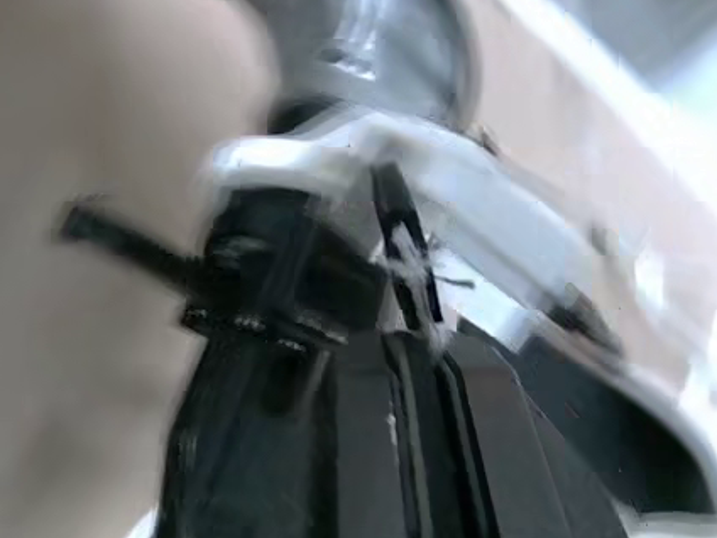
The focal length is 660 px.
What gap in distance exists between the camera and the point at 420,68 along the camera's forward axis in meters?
0.181

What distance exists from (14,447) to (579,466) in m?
0.164

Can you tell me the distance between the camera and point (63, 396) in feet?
0.640

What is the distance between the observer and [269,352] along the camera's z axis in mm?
123

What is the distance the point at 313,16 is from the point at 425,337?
0.426 ft

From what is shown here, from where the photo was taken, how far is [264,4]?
0.195 m

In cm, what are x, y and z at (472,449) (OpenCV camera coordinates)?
(1.2, 1.8, 6.7)

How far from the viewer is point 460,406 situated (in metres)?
0.072

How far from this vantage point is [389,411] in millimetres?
71

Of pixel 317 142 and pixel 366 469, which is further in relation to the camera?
pixel 317 142

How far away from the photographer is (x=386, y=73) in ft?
0.597

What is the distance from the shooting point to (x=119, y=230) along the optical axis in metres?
0.138

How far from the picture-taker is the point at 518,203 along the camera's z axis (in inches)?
4.89

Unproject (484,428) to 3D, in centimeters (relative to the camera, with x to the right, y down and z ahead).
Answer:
(1.3, 1.7, 6.8)

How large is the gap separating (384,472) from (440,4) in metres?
0.157

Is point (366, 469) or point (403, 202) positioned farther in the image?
point (403, 202)

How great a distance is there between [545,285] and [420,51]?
8.8cm

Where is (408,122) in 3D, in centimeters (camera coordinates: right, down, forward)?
(1.0, -2.8, 13.0)

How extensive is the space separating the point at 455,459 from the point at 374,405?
0.010 meters

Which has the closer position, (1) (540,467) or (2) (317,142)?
(1) (540,467)

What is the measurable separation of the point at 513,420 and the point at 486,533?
0.014 m
